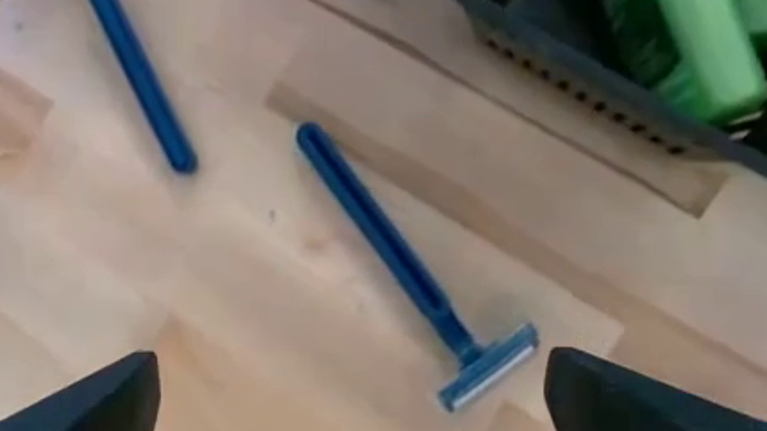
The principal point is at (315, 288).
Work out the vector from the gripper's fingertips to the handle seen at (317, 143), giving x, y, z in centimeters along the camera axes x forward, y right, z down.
(10.6, -0.9, -7.0)
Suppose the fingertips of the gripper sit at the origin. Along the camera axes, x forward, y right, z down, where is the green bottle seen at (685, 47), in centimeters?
(5.7, 9.7, -8.7)
